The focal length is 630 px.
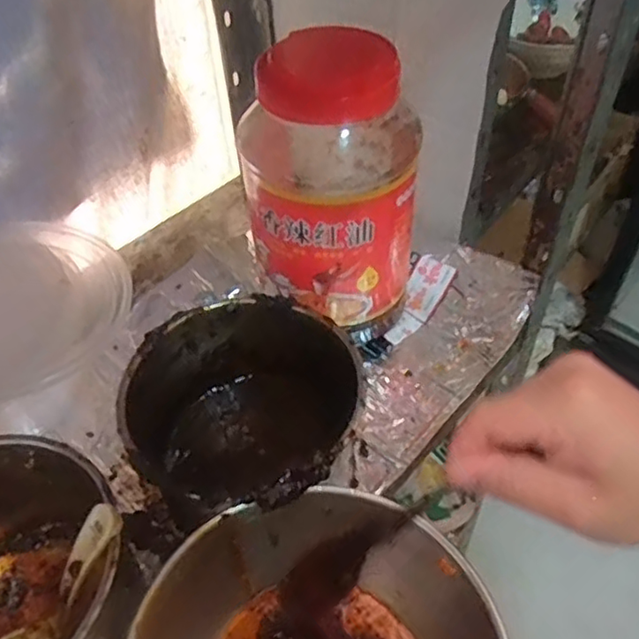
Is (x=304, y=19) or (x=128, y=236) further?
(x=128, y=236)

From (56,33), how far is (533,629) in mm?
1333

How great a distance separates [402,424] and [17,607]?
11.65 inches

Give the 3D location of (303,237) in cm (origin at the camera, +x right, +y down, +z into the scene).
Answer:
(-1.2, -5.9, 45.6)

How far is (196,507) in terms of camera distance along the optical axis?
17.08 inches

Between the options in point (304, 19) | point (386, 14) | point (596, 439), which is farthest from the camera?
point (304, 19)

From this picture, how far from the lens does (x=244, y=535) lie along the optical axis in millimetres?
373

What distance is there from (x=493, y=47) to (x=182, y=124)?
32.5cm

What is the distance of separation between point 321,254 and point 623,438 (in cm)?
25.4

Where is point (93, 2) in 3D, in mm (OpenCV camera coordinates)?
(-188, -264, 523)

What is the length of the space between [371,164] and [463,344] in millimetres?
178

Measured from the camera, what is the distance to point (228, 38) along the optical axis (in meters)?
0.641

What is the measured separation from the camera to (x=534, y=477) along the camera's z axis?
0.283 metres

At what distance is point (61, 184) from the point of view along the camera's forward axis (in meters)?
0.603

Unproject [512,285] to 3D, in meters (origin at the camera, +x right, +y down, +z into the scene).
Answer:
(0.179, -0.032, 0.583)

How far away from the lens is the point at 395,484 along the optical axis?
476mm

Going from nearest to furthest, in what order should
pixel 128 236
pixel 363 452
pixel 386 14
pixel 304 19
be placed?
pixel 363 452, pixel 386 14, pixel 304 19, pixel 128 236

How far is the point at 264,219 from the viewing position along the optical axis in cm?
46.6

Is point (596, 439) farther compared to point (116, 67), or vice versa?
point (116, 67)

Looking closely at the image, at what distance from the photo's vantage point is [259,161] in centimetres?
46.3

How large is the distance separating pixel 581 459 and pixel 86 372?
41.3 centimetres

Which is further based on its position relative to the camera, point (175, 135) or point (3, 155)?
point (175, 135)

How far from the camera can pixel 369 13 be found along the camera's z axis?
0.558m
